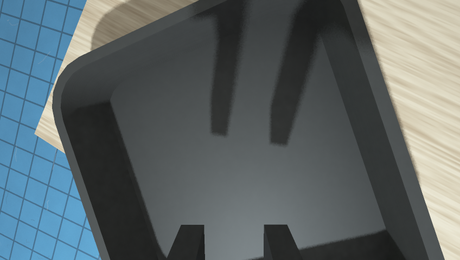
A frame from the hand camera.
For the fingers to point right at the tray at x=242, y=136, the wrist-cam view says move up.
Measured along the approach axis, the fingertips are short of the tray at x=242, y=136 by 0.060 meters.
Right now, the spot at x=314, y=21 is 0.139 meters from the gripper tips.
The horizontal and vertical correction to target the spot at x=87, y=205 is 0.091 meters to the left and 0.003 meters up.
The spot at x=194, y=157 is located 0.075 meters from the end effector's fingertips.
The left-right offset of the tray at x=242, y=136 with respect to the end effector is 0.007 meters to the right.
